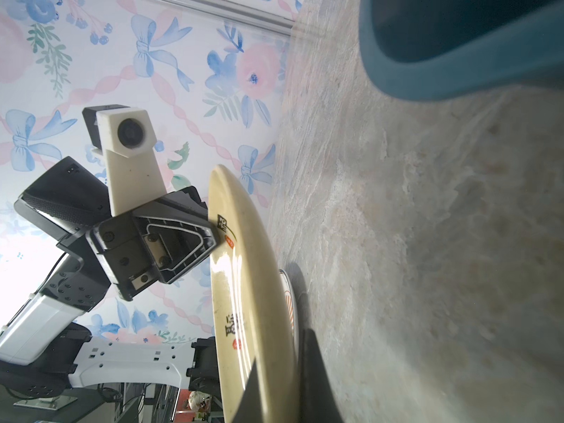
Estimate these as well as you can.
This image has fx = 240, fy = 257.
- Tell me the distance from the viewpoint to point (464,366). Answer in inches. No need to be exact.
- Estimated at 4in.
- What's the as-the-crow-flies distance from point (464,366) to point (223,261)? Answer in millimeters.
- They're about 146mm apart.
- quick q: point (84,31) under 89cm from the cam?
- Yes.
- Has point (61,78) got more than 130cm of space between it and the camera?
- No.
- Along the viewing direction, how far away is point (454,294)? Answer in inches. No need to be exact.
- Roughly 5in.
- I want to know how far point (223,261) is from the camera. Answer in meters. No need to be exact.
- Roughly 0.17m.
